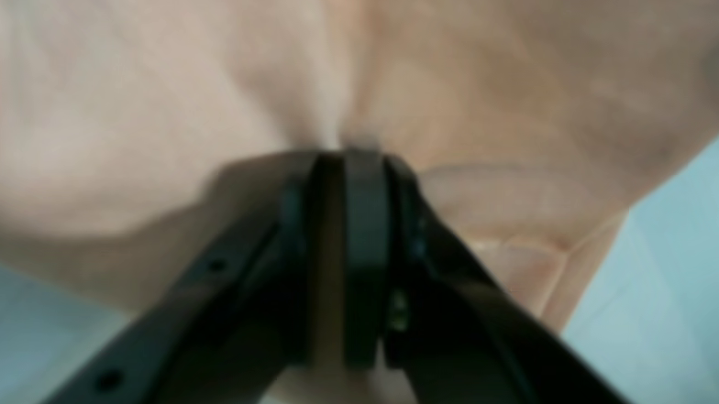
The range from the camera to pixel <213, 97> is 11 cm.
Ranking pixel <220, 11> and pixel <528, 281> by depth, the farther comes out as pixel <528, 281>.
The distance separating pixel <55, 250> and pixel <213, 97> is roughly 4 cm.
The real-world distance between pixel <465, 167> and pixel <625, 249> is approximately 6 cm.
Between pixel <480, 136> and pixel <625, 249>, the lens is nearest to pixel <480, 136>.
In camera coordinates, pixel <465, 167> has a depth of 12 cm.
The z-distance from the camera to pixel <55, 250> is 10 cm.
A string stretched from pixel <220, 11> to pixel <528, 281> would measure 10 cm.
